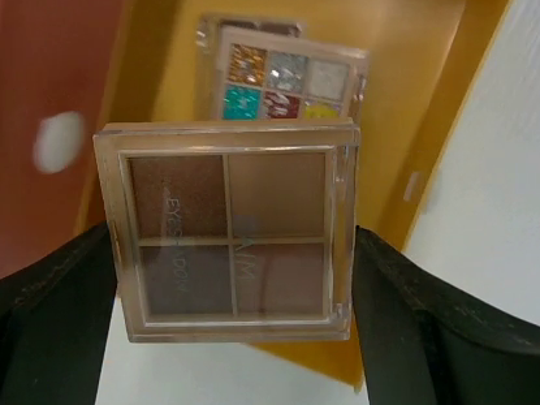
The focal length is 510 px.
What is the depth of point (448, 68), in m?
0.235
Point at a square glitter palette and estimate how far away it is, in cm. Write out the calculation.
Location: (230, 212)
Edge pixels: (111, 233), (353, 229)
Apparent size = √((353 - 111)² + (233 - 229)²) = 242 px
Physical size ≈ 6.4 cm
Distance = focal length × physical size / apparent size = 510 × 6.4 / 242 = 13.5 cm
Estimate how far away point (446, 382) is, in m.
0.070
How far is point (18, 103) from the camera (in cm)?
15.3
